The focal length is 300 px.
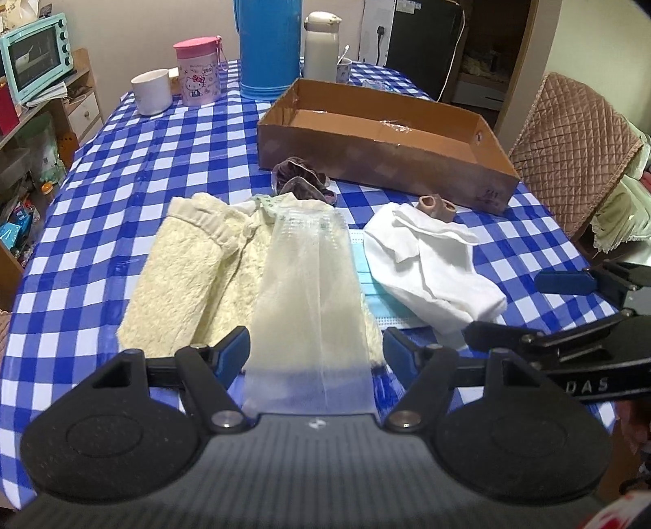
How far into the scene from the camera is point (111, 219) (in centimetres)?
31.5

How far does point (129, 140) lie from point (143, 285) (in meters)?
0.39

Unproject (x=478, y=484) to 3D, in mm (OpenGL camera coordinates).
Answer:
(29, -40, -37)

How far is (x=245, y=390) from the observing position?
19.2cm

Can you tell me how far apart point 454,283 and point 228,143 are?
37.1 cm

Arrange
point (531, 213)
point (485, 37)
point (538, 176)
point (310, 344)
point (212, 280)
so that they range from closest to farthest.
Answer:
point (310, 344), point (212, 280), point (531, 213), point (538, 176), point (485, 37)

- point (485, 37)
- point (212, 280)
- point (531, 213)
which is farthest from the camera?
point (485, 37)

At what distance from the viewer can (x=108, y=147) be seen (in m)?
0.43

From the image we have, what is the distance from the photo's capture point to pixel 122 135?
0.45 meters

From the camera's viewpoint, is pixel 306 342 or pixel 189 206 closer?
pixel 306 342

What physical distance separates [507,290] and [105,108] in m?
1.60

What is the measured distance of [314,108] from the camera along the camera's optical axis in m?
0.51

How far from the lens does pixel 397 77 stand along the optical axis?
2.450 ft

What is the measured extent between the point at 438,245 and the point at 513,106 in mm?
2145

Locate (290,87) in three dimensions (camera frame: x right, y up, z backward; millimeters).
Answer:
(-42, 273, -433)

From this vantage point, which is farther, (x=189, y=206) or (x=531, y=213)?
(x=531, y=213)

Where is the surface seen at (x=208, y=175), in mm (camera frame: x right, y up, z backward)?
(-144, 110, -375)

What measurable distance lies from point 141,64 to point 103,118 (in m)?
0.33

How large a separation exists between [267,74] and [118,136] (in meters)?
0.31

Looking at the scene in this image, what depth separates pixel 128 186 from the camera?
35.4 cm

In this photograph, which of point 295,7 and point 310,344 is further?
point 295,7

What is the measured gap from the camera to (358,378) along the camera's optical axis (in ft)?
0.62

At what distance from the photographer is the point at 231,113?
1.653ft
